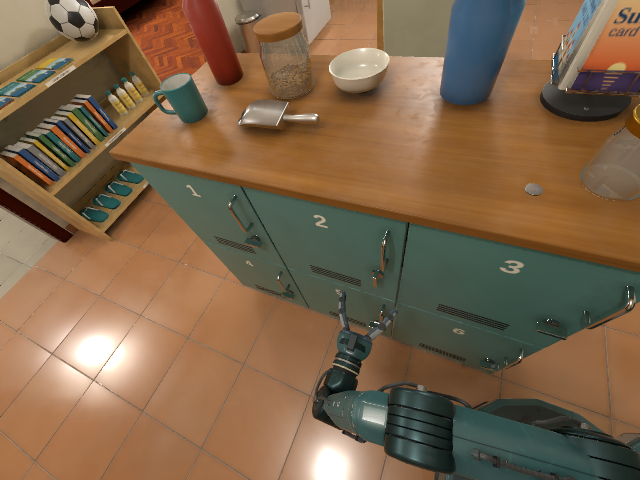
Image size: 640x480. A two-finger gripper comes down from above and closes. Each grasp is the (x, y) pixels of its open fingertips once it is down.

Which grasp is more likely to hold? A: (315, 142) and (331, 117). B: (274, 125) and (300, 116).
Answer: B

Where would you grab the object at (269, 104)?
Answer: [[276, 135], [295, 112]]

